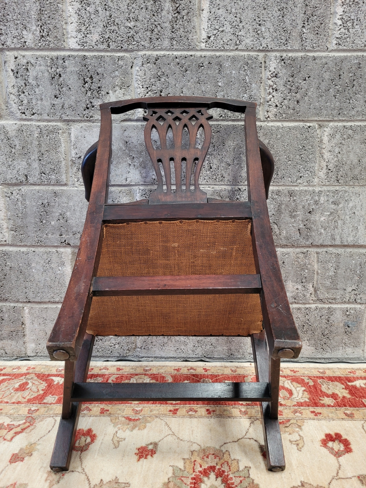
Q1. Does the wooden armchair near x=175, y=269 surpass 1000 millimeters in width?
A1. No

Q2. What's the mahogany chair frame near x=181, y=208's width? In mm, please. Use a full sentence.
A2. The true width of the mahogany chair frame near x=181, y=208 is 548 millimeters.

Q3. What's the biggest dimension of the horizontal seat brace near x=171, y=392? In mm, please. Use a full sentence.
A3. A ruler laid along the horizontal seat brace near x=171, y=392 would read about 504 millimeters.

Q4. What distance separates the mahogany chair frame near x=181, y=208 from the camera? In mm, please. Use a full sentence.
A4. The estimated depth of the mahogany chair frame near x=181, y=208 from the camera is 1155 millimeters.

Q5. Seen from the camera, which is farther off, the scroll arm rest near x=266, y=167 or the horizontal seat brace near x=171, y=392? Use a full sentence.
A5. Comparing how far the scroll arm rest near x=266, y=167 and the horizontal seat brace near x=171, y=392 are from the camera, the farther is the scroll arm rest.

